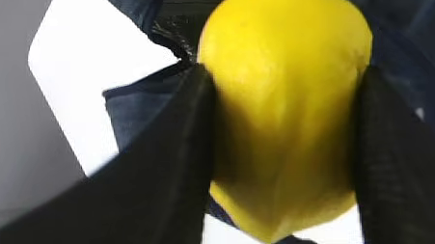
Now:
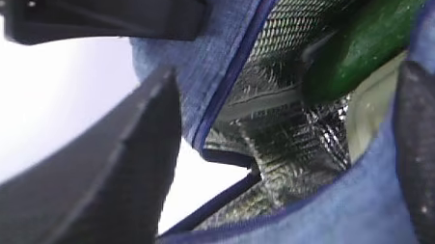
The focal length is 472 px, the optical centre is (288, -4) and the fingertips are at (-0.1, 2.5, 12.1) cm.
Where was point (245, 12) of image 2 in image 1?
out of view
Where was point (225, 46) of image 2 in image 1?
out of view
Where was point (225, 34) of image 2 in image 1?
out of view
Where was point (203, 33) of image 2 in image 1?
out of view
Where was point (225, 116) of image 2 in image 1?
[165, 10]
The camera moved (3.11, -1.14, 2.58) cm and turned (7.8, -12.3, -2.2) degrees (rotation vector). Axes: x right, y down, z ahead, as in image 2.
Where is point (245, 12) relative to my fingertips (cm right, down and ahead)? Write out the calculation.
In image 1: out of view, so can't triangulate
Depth by eye ≈ 18.1 cm
Right of the camera = (x - centre x) · depth / focal length = (245 - 288) · 18.1 / 472 = -1.6 cm
Down from the camera = (y - centre y) · depth / focal length = (12 - (-4)) · 18.1 / 472 = 0.6 cm
Offset = (right, down, depth) - fingertips = (-1.6, 0.6, 18.1) - (-0.1, 2.5, 12.1) = (-1.5, -1.9, 6.0) cm
If I closed now, would that point be between the fingertips? no
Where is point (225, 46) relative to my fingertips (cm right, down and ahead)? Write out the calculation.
In image 1: out of view, so can't triangulate
Depth by eye ≈ 19.1 cm
Right of the camera = (x - centre x) · depth / focal length = (225 - 288) · 19.1 / 472 = -2.5 cm
Down from the camera = (y - centre y) · depth / focal length = (46 - (-4)) · 19.1 / 472 = 2.0 cm
Offset = (right, down, depth) - fingertips = (-2.5, 2.0, 19.1) - (-0.1, 2.5, 12.1) = (-2.4, -0.5, 7.0) cm
If I closed now, would that point be between the fingertips? no
